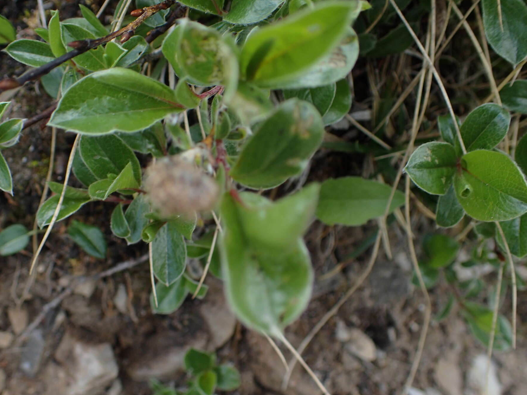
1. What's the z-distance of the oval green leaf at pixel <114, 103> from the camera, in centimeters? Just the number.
11.3
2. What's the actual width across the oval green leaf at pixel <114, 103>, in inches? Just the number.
0.5
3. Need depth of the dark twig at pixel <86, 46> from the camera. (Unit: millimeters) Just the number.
127
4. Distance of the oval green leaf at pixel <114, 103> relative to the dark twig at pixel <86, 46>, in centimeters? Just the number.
2.4
